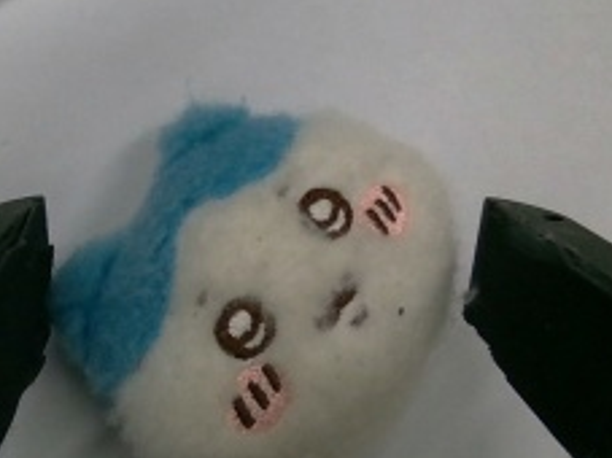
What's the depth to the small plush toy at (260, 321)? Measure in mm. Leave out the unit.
82
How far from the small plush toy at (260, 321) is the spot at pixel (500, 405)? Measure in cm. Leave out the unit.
6.4
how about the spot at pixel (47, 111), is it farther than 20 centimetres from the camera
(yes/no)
No
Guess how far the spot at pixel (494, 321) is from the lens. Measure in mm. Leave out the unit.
97
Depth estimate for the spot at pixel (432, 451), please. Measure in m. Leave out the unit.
0.118
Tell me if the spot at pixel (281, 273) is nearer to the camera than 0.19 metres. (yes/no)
Yes
